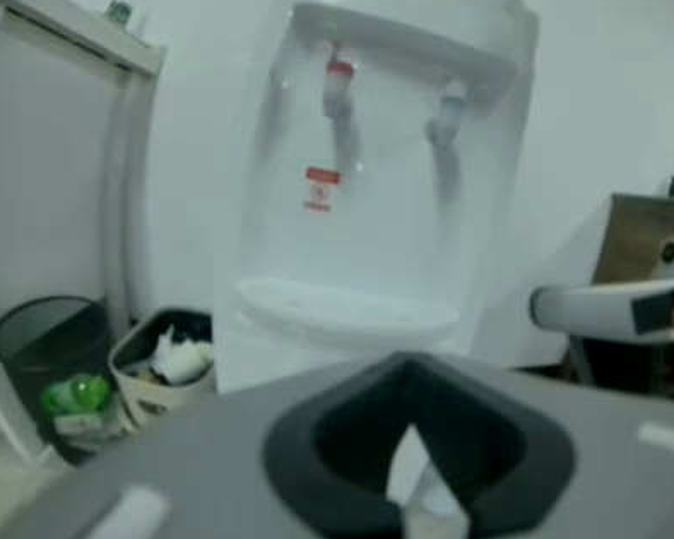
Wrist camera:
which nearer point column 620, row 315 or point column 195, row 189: point column 620, row 315
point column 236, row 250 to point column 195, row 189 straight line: 436 mm
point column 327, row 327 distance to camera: 250 mm
